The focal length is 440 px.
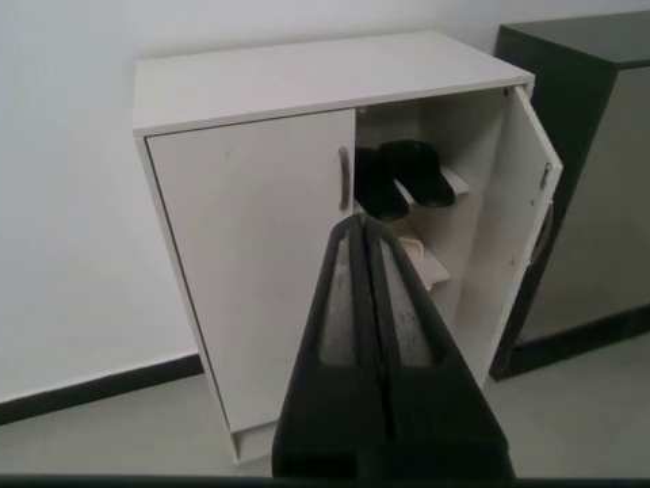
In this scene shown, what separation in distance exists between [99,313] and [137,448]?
11.39 inches

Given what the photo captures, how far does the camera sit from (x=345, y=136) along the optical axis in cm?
49.1

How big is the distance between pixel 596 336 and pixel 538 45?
0.700 meters

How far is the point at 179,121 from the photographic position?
1.365 feet

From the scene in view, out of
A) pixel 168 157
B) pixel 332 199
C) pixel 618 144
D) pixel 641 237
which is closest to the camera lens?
pixel 168 157

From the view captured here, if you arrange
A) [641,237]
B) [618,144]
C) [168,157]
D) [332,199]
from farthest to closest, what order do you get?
[641,237] → [618,144] → [332,199] → [168,157]

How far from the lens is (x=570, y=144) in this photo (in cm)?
65.1

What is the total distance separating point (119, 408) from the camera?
0.950 m

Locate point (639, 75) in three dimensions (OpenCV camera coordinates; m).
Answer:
(0.417, -0.223, 0.588)

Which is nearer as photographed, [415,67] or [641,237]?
[415,67]

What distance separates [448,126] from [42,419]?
996 mm

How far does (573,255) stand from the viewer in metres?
0.761

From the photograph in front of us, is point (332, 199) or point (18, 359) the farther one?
point (18, 359)

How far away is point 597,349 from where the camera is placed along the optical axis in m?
1.075

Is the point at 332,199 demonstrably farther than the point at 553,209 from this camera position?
No

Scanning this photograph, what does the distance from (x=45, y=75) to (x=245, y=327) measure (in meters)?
0.430

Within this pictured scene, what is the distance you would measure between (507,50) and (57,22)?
66.8 centimetres

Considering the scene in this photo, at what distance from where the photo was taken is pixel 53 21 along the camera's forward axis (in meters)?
0.563

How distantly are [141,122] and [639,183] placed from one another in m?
0.757

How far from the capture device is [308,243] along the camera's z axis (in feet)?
1.848

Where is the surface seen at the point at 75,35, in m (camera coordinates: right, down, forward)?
(-0.325, -0.270, 0.579)

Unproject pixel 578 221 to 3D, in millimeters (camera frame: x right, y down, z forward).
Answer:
(406, -36, 709)

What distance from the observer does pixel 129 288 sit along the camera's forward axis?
0.828 meters
